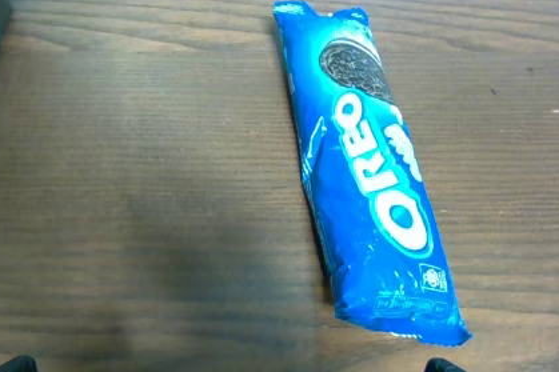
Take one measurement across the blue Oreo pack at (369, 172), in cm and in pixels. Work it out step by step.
Real size: about 5.4 cm
Opposite edges: (305, 192), (417, 158)
Size in pixels = sqrt((417 - 305)^2 + (192 - 158)^2) = 117 px
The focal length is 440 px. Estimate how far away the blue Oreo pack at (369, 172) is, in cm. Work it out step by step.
Depth = focal length * real size / size in pixels = 440 * 5.4 / 117 = 20.3 cm
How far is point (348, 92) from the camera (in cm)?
21.4
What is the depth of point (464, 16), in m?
0.297
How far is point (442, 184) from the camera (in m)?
0.228
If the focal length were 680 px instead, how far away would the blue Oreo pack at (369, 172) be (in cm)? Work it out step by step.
Depth = focal length * real size / size in pixels = 680 * 5.4 / 117 = 31.4 cm
